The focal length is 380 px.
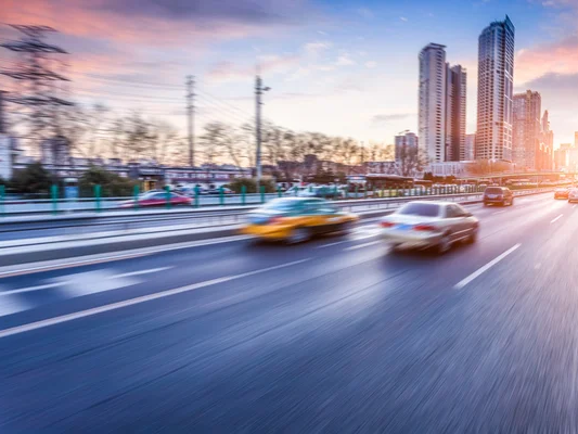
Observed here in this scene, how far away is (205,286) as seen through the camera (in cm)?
674

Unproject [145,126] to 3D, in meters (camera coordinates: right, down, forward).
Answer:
(-19.63, -12.45, 53.06)

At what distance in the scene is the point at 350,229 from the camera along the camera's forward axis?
1574cm

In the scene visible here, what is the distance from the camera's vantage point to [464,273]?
760 cm

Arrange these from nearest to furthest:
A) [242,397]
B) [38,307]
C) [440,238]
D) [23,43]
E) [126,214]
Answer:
[242,397], [38,307], [440,238], [126,214], [23,43]

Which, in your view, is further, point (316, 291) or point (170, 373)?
point (316, 291)

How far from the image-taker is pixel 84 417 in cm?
295

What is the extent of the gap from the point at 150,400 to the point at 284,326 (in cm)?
199

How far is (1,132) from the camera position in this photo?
41698 millimetres

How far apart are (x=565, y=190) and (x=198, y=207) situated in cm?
4195

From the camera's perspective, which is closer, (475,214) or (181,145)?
(475,214)

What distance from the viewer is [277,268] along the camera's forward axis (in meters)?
8.27

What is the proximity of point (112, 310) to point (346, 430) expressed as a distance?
156 inches

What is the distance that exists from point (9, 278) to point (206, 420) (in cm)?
661

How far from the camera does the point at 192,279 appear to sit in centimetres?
732

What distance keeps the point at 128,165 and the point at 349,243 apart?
49482 mm

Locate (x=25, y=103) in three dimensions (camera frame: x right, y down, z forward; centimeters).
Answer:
(-2628, -1132, 3903)

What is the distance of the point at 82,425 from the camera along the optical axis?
2.84 metres

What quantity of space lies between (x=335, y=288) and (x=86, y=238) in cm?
717

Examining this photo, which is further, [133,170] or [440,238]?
[133,170]

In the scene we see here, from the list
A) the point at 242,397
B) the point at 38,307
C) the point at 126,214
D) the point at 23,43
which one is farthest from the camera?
the point at 23,43

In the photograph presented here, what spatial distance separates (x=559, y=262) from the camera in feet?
29.0

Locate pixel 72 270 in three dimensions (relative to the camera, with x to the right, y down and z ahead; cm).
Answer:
(-458, 114, 822)
